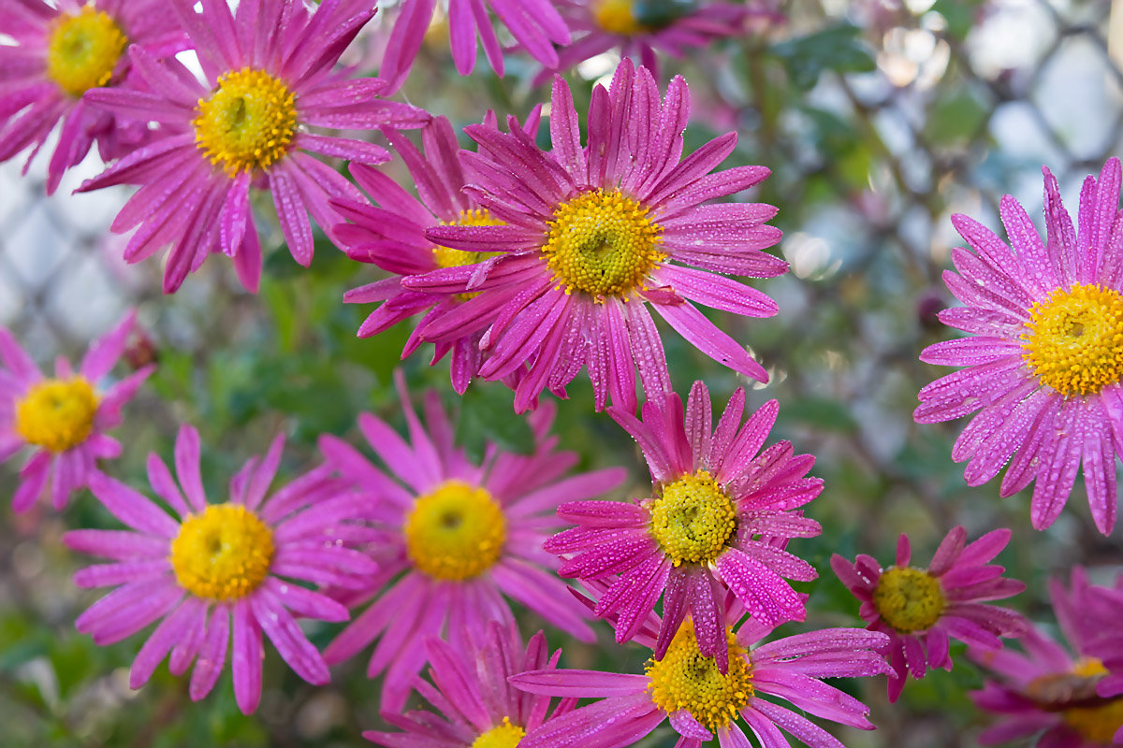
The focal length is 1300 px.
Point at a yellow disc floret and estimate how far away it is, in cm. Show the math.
Pixel: (602, 243)
Edge pixels: (545, 243), (661, 245)
Apparent size = sqrt((661 - 545)**2 + (245 - 243)**2) = 116 px
True size ~ 1.8 cm
Distance from the camera = focal length * true size / apparent size = 1300 * 1.8 / 116 = 20.2 cm
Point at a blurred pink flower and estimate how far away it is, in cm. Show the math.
Pixel: (220, 568)
Edge pixels: (74, 582), (369, 557)
Apparent size = sqrt((369 - 74)**2 + (582 - 557)**2) = 296 px
True size ~ 5.6 cm
Distance from the camera = focal length * true size / apparent size = 1300 * 5.6 / 296 = 24.6 cm
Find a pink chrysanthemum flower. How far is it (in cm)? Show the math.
Pixel: (605, 245)
Edge pixels: (427, 338), (760, 167)
Apparent size = sqrt((760 - 427)**2 + (338 - 167)**2) = 374 px
True size ~ 5.8 cm
Distance from the camera = focal length * true size / apparent size = 1300 * 5.8 / 374 = 20.2 cm
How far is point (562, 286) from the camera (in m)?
0.204
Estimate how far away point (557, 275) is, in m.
0.203
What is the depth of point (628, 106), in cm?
19.7
